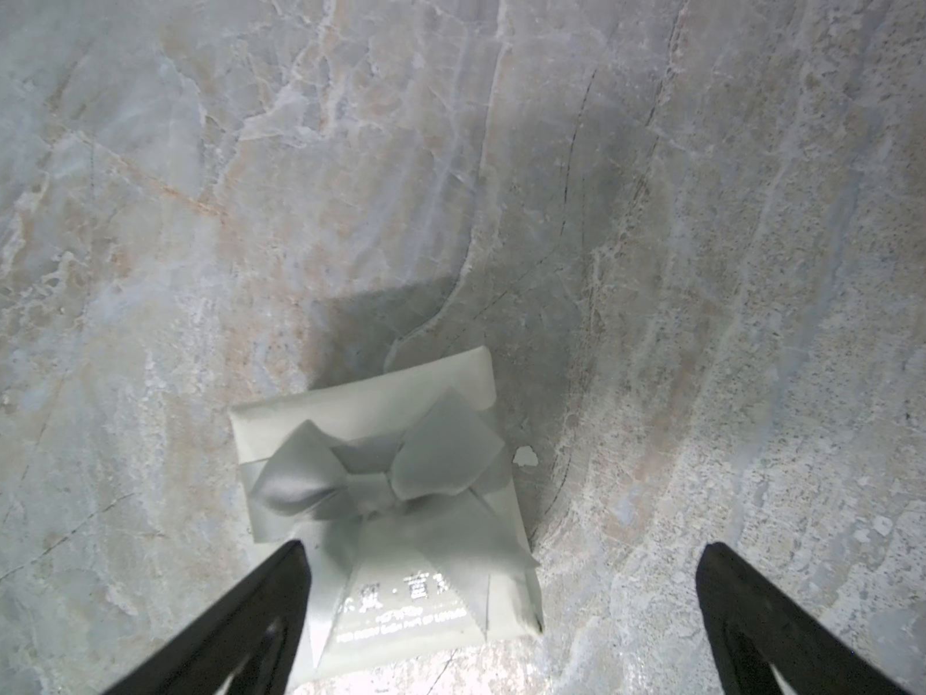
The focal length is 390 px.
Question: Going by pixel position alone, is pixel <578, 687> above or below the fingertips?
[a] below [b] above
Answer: a

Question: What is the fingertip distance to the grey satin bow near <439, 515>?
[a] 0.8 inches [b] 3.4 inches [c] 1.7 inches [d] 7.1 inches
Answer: a

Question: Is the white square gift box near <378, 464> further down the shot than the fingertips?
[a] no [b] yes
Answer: a

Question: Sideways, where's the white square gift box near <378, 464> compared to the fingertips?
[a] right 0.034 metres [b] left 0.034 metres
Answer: b

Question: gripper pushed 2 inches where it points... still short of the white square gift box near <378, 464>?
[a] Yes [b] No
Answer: b

